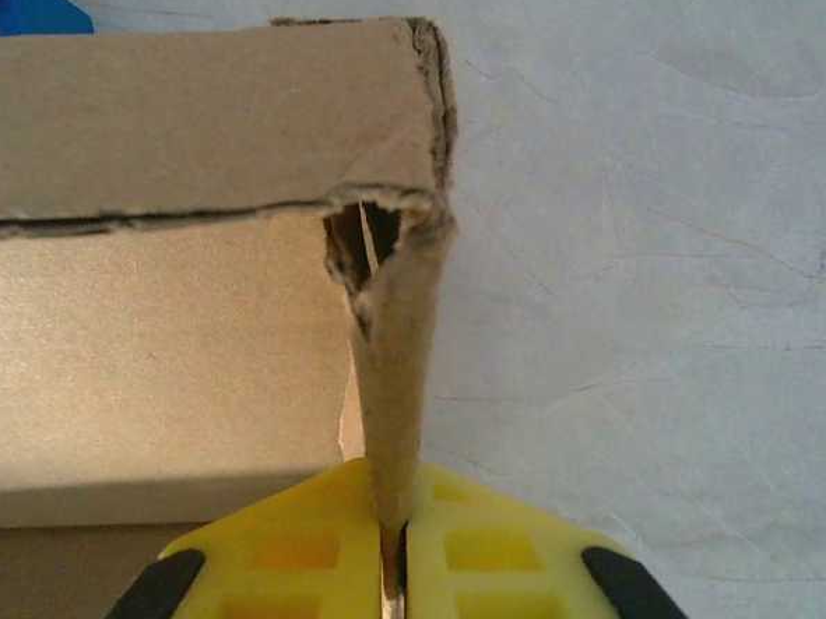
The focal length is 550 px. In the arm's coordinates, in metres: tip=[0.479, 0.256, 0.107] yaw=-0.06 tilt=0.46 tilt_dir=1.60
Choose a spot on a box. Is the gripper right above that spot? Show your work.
Box: pixel (154, 368)
Going straight down, the gripper lands at: (402, 391)
Error right in the picture ≈ -0.063 m
Error up in the picture ≈ 0.014 m
Picture right, in the arm's axes = (cos(yaw), sin(yaw)) = (cos(-0.06), sin(-0.06)) = (0.998, -0.060)
Picture up, in the arm's axes = (-sin(yaw), cos(yaw)) = (0.060, 0.998)
Move = error right × picture right + error up × picture up = -0.063 × (0.998, -0.060) + 0.014 × (0.060, 0.998) = (-0.062, 0.018) m
Goal = tip + move = (0.479, 0.256) + (-0.062, 0.018) = (0.417, 0.274) m
Distance to move = √((-0.062)² + 0.018²) = 0.065 m
Lined up (within 0.02 m)? 0.065 ≥ 0.02, so no
